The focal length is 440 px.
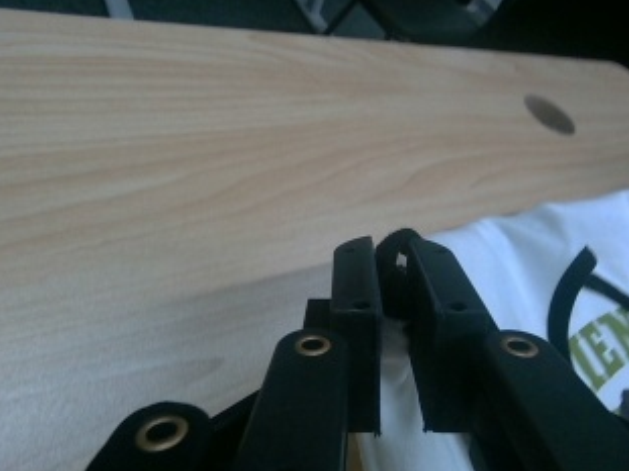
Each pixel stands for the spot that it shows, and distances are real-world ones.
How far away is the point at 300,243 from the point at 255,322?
1.66 inches

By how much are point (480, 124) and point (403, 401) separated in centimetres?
23.4

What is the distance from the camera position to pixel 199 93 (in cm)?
22.5

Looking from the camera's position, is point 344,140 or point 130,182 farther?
point 344,140

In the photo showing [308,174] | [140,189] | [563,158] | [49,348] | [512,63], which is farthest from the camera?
[512,63]

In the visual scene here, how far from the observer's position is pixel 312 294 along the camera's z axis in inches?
6.78

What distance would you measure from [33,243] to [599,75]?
1.740ft

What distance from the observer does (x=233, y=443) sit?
0.209 ft

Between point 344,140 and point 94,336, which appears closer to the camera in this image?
point 94,336

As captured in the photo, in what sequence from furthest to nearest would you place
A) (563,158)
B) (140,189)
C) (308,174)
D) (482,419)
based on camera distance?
(563,158), (308,174), (140,189), (482,419)

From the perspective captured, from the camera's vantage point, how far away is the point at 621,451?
0.045m

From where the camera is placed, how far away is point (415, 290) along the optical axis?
0.296 feet

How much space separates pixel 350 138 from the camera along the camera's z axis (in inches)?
9.51

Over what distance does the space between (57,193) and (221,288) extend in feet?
0.227

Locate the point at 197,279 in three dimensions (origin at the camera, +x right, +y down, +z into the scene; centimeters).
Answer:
(-4.2, 1.6, 16.1)

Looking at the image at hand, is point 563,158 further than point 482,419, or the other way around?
point 563,158

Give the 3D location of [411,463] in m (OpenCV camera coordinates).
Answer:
(0.027, 0.063, 0.119)

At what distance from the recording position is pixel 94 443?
12.2cm

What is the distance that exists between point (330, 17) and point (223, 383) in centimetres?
198.5

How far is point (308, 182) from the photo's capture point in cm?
20.9

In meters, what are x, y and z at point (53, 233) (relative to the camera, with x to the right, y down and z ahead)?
(-0.089, -0.001, 0.156)

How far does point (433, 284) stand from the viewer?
83mm

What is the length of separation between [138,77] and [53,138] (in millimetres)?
56
